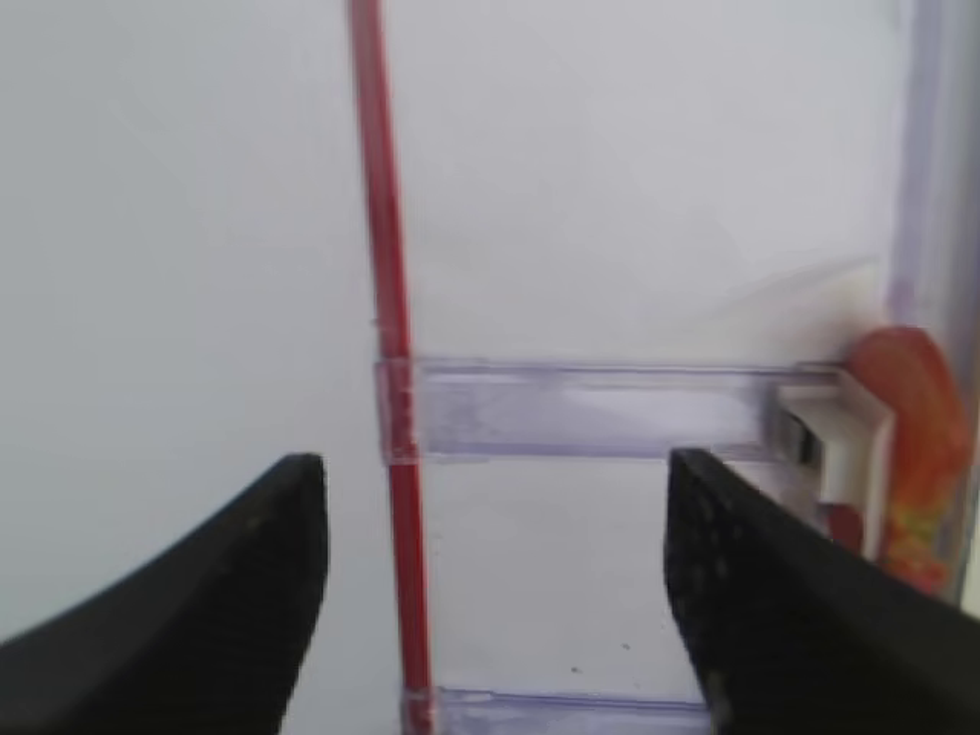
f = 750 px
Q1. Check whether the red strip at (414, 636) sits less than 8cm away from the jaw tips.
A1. No.

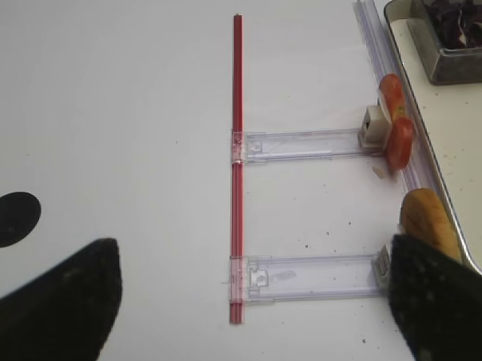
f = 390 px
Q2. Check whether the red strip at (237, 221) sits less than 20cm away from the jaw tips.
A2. No.

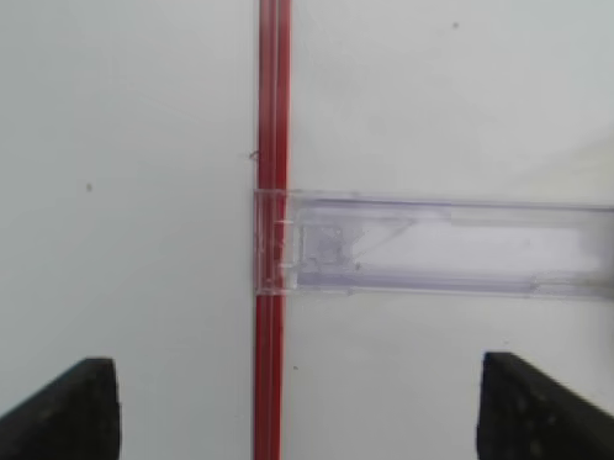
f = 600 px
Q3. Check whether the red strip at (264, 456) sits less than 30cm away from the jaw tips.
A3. Yes.

